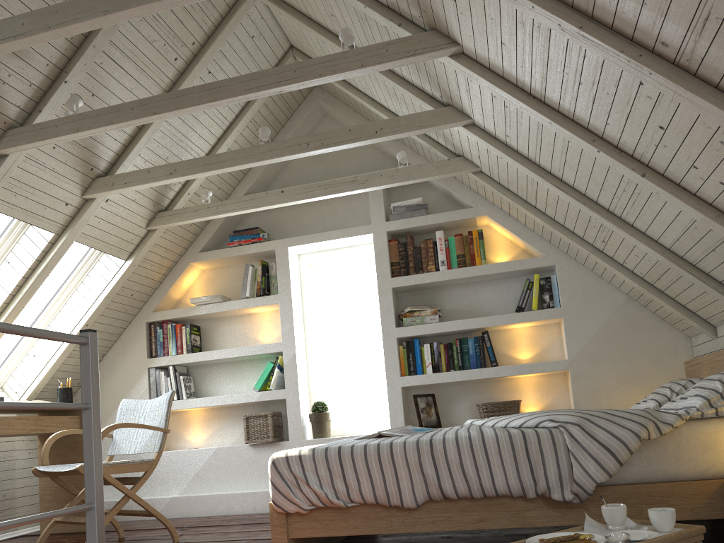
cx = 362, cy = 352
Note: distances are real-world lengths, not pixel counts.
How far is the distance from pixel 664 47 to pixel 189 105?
180 cm

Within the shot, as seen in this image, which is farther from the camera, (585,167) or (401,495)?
(585,167)

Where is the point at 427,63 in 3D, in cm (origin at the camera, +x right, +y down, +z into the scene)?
(28, -124, 268)

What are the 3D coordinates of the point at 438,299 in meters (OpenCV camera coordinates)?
(0.51, -0.36, 4.20)

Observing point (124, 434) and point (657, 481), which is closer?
point (657, 481)

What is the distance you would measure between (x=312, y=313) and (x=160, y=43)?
6.46 ft

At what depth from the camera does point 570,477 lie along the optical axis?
1.93 metres

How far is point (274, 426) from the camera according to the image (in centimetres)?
422

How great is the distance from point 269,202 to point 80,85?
1.19 metres

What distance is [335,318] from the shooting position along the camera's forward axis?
14.9ft

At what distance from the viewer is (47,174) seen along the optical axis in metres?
3.11

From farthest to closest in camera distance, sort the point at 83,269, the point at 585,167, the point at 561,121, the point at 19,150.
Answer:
1. the point at 83,269
2. the point at 19,150
3. the point at 585,167
4. the point at 561,121

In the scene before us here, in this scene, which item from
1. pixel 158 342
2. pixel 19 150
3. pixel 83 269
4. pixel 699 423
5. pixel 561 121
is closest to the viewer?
pixel 699 423

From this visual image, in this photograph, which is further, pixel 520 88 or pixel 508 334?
pixel 508 334

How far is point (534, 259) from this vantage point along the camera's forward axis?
3.87m

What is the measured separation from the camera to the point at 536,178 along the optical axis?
9.44 ft

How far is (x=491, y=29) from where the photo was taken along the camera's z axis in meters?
2.06

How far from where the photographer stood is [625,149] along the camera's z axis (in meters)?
2.16

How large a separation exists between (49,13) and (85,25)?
0.14 meters

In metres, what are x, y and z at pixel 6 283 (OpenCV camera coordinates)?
(-1.97, -0.38, 3.46)

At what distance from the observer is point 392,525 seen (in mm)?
2133

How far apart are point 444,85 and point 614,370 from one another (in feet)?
6.44

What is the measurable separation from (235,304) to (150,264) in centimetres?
62
